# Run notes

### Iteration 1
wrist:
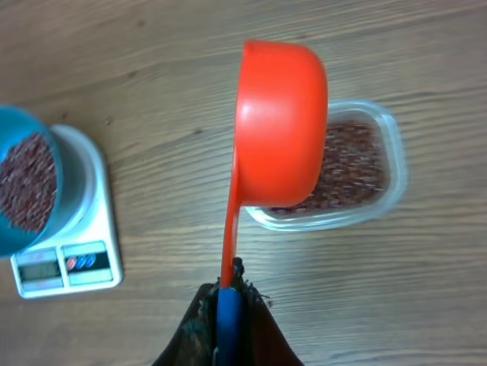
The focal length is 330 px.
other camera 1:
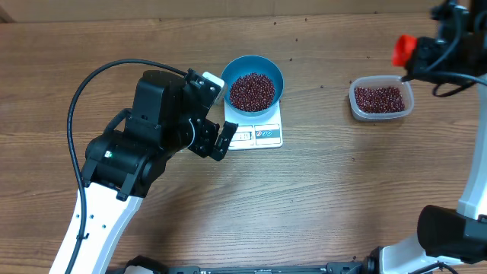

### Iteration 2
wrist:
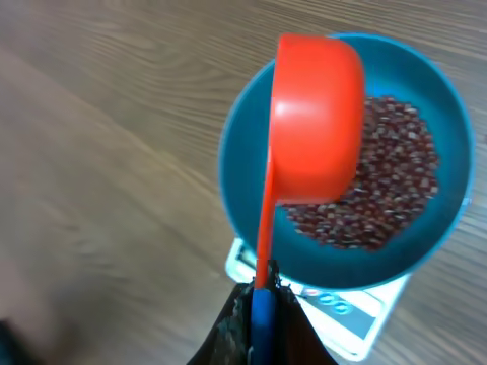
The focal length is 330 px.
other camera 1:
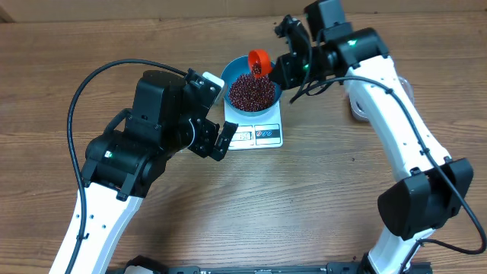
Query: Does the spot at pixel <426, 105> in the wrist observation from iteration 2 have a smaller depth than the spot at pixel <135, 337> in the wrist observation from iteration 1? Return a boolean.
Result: True
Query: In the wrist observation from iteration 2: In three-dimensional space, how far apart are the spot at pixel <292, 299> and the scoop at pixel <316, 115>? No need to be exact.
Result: 5 centimeters.
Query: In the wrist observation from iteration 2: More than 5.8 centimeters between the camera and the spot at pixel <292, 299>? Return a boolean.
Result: True
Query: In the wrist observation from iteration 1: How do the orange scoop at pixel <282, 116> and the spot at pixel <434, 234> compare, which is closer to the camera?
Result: The orange scoop at pixel <282, 116>.
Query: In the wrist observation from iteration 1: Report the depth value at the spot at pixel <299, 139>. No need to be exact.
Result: 10 centimeters.
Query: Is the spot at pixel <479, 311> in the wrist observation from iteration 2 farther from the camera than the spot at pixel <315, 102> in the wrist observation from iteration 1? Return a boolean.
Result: True
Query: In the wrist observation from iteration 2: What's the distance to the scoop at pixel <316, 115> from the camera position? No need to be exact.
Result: 10 centimeters.
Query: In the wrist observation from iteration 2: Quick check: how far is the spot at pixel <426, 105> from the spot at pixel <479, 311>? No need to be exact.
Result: 17 centimeters.
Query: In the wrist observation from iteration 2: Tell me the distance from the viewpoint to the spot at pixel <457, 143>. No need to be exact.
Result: 19 centimeters.
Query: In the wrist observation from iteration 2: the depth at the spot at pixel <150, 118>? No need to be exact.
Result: 44 centimeters.
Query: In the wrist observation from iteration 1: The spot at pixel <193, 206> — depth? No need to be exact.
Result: 42 centimeters.
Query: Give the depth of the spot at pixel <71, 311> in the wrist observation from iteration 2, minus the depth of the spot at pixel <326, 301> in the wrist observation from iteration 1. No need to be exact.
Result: 9 centimeters.
